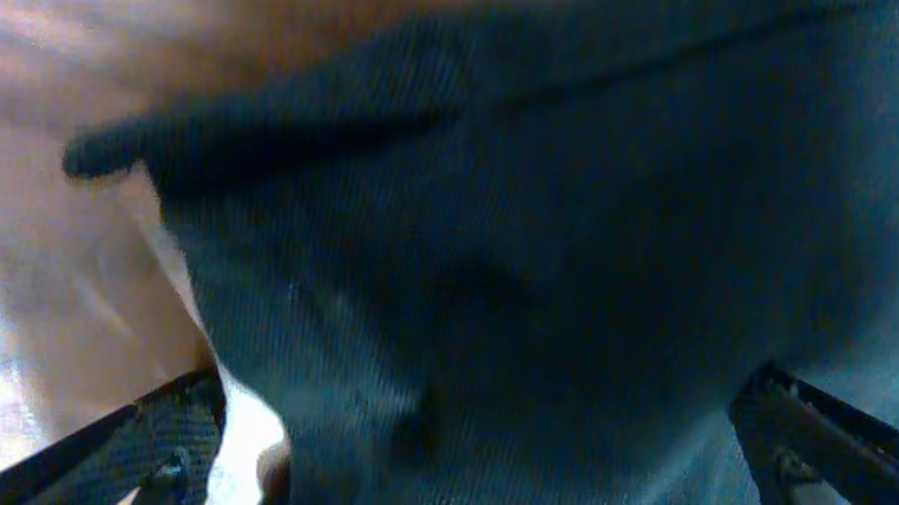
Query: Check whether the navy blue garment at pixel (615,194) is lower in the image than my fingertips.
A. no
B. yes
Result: A
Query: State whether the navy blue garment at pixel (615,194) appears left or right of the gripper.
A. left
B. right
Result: B
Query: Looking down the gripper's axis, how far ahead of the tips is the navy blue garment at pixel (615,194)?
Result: 0.8in
